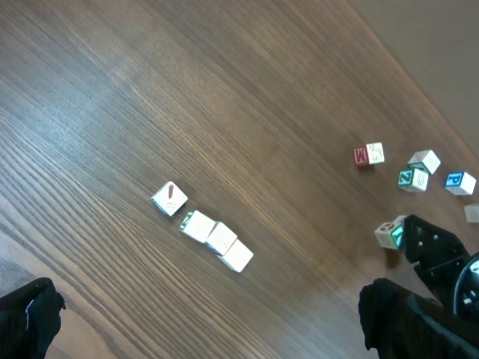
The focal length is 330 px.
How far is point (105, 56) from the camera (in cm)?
40.1
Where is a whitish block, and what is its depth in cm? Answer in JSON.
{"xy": [197, 227], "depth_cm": 38.9}
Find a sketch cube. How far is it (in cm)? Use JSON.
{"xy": [413, 178], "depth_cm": 50.7}
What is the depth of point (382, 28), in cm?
54.9
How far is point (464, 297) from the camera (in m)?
0.391
